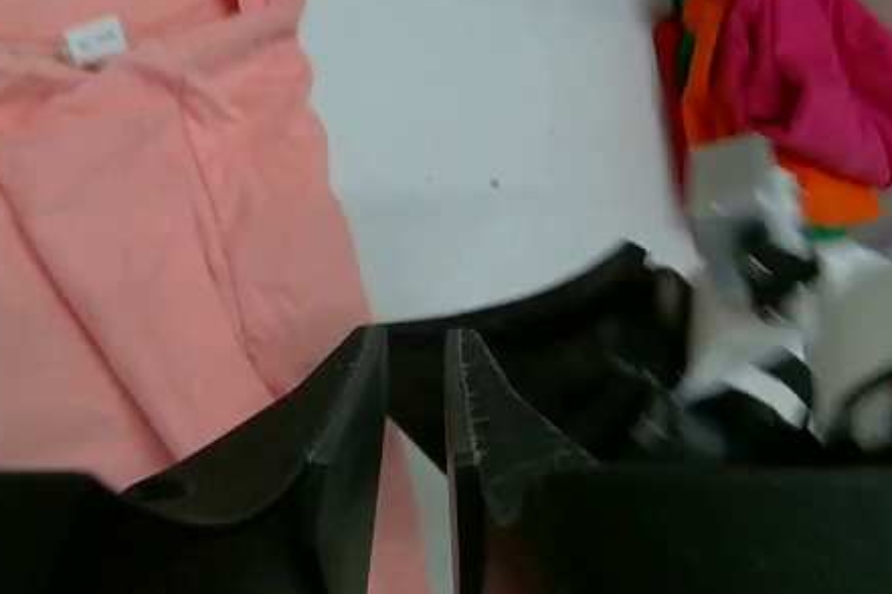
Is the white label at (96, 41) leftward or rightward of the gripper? left
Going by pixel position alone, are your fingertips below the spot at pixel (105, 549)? no
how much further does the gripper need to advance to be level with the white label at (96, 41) roughly 22.8 centimeters
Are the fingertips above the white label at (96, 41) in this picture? no
